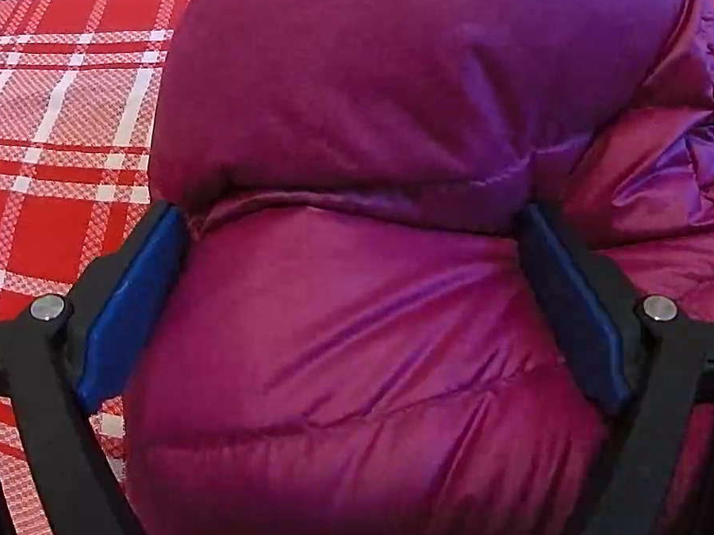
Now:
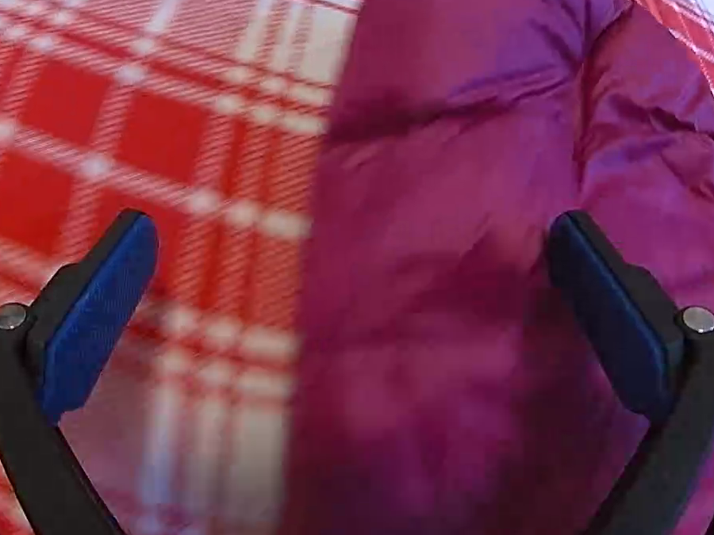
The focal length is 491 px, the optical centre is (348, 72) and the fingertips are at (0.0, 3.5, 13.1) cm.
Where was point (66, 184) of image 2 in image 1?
out of view
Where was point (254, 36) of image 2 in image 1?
[131, 117]
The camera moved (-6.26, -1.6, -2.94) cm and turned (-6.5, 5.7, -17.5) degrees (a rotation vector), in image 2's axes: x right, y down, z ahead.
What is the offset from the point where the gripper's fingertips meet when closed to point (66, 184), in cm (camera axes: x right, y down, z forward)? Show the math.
Same point in image 1: out of view, so can't triangulate
Depth by eye ≈ 13.8 cm
Right of the camera ≈ -9.2 cm
Down from the camera ≈ 3.6 cm
From the fingertips = (right, down, depth) - fingertips = (-9.2, 3.6, 13.8) - (0.0, 3.5, 13.1) = (-9.2, 0.1, 0.7) cm
Would closing now pinch that exact spot? no
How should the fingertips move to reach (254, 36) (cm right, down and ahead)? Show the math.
Same point in image 1: (131, 117)
Lens distortion: too large to triangulate
Depth by eye ≈ 19.6 cm
Right of the camera = (x - centre x) · depth / focal length = (254 - 348) · 19.6 / 491 = -3.8 cm
Down from the camera = (y - centre y) · depth / focal length = (36 - 72) · 19.6 / 491 = -1.4 cm
From the fingertips = (right, down, depth) - fingertips = (-3.8, -1.4, 19.6) - (0.0, 3.5, 13.1) = (-3.8, -4.9, 6.5) cm
Would closing now pinch that exact spot? no
